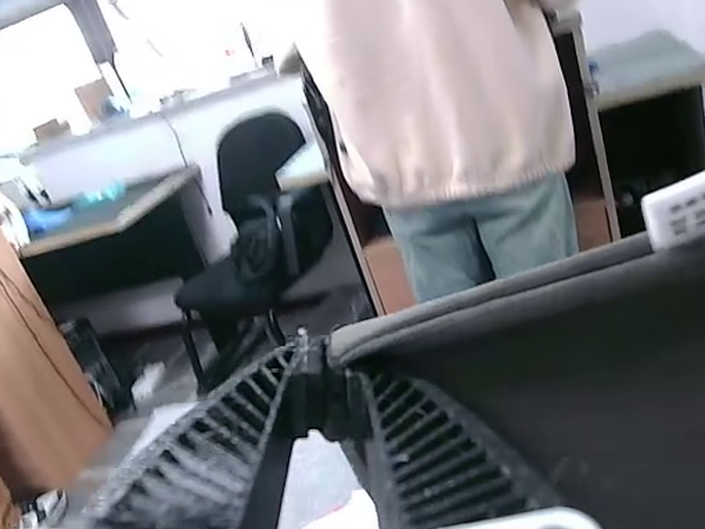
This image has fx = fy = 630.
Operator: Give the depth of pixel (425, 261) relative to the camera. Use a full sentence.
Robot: In camera coordinates, pixel (425, 261) has a depth of 4.1 ft.
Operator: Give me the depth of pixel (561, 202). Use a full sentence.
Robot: Seen from the camera, pixel (561, 202) lies at a depth of 3.7 ft.
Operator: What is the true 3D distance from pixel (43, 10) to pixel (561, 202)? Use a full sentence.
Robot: Pixel (561, 202) lies at a distance from pixel (43, 10) of about 7.3 ft.
